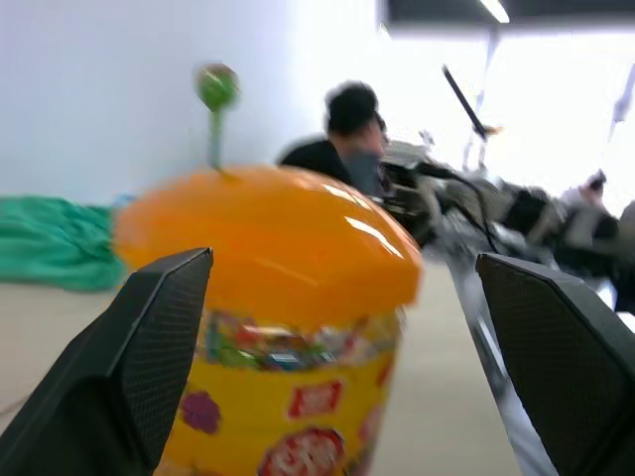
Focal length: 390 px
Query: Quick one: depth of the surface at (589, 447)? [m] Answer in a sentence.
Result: Relative to the camera, the surface at (589, 447) sits at a depth of 0.061 meters.
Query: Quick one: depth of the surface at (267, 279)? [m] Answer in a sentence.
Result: Relative to the camera, the surface at (267, 279) sits at a depth of 0.124 meters.
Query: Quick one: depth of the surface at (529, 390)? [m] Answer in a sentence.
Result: Relative to the camera, the surface at (529, 390) sits at a depth of 0.076 meters.
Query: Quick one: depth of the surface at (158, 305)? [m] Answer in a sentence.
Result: Relative to the camera, the surface at (158, 305) sits at a depth of 0.067 meters.
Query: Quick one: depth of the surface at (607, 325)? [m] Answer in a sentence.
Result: Relative to the camera, the surface at (607, 325) sits at a depth of 0.062 meters.
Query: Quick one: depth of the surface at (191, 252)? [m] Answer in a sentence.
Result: Relative to the camera, the surface at (191, 252) sits at a depth of 0.097 meters.
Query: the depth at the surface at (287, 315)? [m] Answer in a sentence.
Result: The photo places the surface at (287, 315) at a depth of 0.126 meters.
